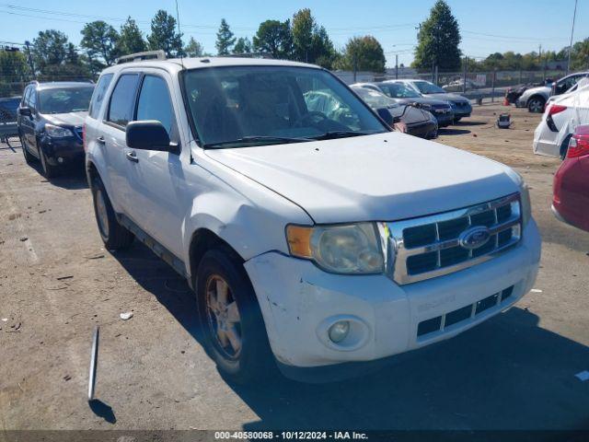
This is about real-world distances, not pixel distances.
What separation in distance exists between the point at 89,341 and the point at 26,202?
18.4 feet

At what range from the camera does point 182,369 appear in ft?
11.3

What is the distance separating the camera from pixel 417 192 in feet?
8.50

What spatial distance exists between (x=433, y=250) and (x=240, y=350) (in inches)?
48.1

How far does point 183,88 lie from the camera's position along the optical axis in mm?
3664

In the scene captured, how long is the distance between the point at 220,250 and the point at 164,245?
3.90 ft

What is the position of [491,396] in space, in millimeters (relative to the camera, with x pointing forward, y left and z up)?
(3010, -1170, -1039)

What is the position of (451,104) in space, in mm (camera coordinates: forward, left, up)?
(17531, -5416, 4018)

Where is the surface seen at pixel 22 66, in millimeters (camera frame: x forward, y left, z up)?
(46688, 24998, 14170)

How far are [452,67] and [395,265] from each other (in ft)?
246

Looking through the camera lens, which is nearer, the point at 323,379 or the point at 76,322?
the point at 323,379

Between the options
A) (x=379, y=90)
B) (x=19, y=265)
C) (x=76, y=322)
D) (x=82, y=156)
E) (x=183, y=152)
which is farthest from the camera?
(x=379, y=90)

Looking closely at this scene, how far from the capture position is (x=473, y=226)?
2.70 meters

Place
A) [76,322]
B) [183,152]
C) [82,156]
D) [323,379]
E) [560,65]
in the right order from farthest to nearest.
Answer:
[560,65] > [82,156] > [76,322] > [183,152] > [323,379]

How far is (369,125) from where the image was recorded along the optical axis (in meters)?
4.10

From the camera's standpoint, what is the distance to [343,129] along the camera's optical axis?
3930 mm

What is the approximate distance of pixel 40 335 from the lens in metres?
3.99

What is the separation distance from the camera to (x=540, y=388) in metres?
3.06

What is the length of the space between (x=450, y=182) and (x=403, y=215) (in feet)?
1.43

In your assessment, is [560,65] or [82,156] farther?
[560,65]

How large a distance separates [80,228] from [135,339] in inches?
137

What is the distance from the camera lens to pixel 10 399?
3225 millimetres

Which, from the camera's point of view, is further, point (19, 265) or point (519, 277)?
point (19, 265)
